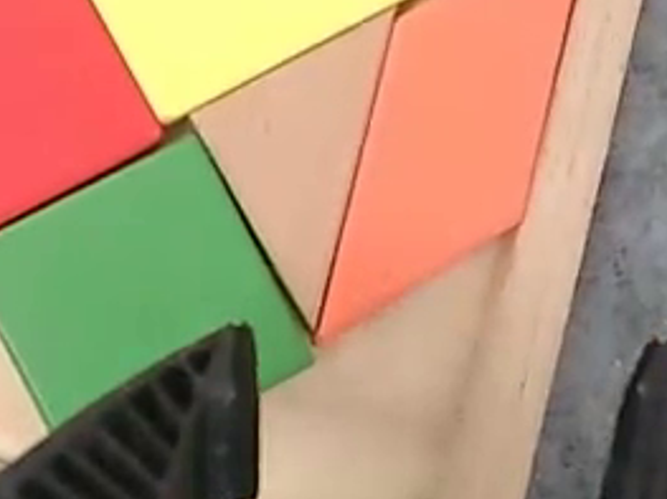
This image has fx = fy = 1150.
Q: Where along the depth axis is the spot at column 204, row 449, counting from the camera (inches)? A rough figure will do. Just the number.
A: 5
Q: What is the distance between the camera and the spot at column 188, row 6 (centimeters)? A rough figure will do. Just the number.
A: 17
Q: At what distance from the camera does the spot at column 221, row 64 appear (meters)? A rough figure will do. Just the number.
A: 0.17
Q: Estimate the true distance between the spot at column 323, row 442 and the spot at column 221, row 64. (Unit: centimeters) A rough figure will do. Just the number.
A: 6
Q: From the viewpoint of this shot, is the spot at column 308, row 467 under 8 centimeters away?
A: no
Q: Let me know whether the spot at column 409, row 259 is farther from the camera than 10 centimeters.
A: yes
